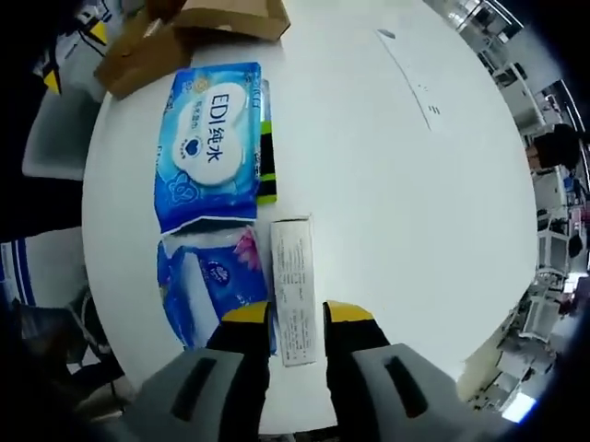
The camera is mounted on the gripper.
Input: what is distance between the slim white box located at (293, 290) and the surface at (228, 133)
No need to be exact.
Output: Just about 14 cm.
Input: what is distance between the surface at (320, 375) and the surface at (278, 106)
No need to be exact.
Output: Just about 33 cm.
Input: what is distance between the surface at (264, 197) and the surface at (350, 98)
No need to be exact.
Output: Just about 17 cm.
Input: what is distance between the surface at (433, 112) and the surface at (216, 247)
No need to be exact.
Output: Just about 35 cm.
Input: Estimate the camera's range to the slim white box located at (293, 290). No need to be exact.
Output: 13 cm, roughly.
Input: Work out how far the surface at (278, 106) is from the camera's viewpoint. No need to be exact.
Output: About 20 cm from the camera.
